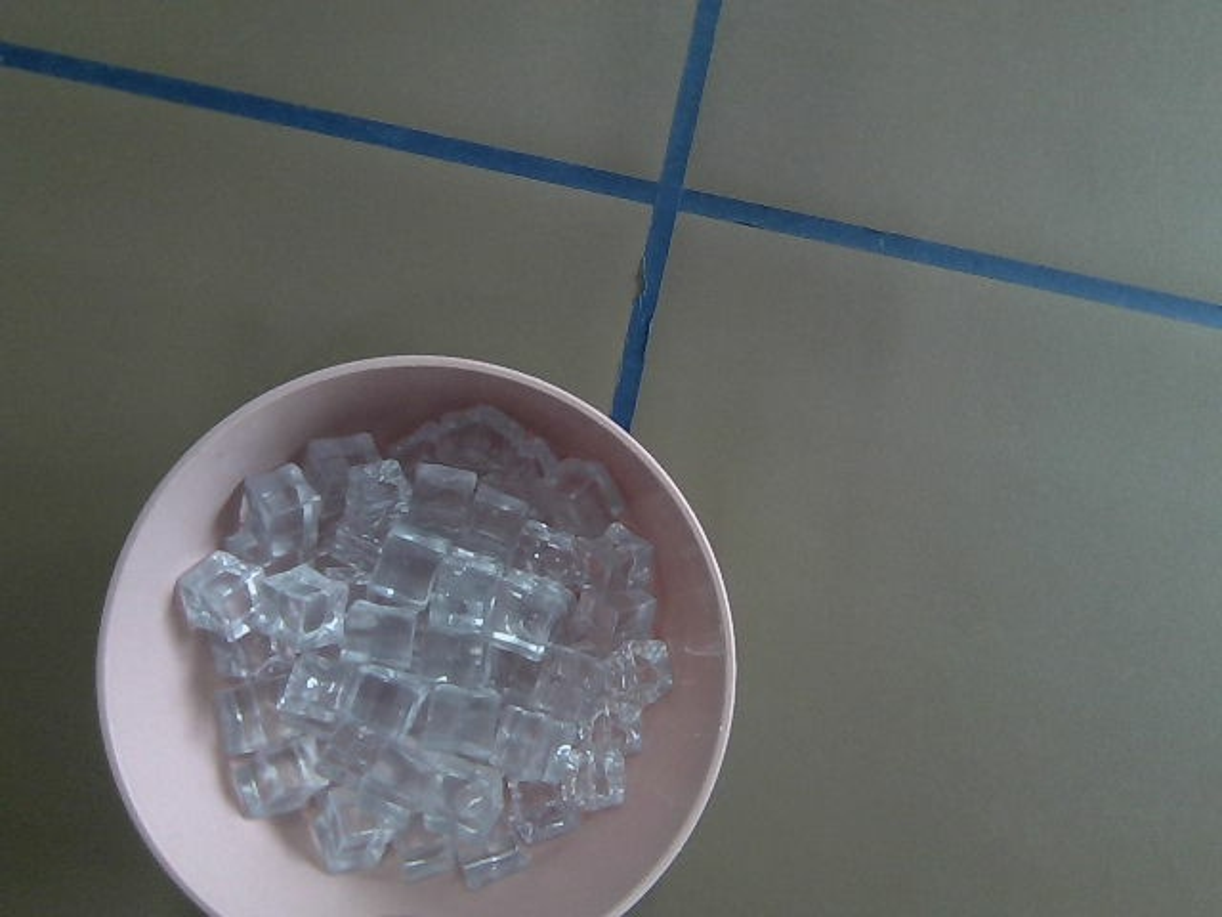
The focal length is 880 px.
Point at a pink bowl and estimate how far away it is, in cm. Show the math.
Position in the image: (235, 864)
Endpoints: (100, 637), (732, 637)
Size in pixels = 732 − 100 = 632 px
True size ≈ 20.2 cm
Distance from the camera = focal length × true size ÷ size in pixels = 880 × 20.2 ÷ 632 = 28.1 cm
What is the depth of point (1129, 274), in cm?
39.0
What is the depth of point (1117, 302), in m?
0.389
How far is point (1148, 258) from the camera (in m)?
0.390
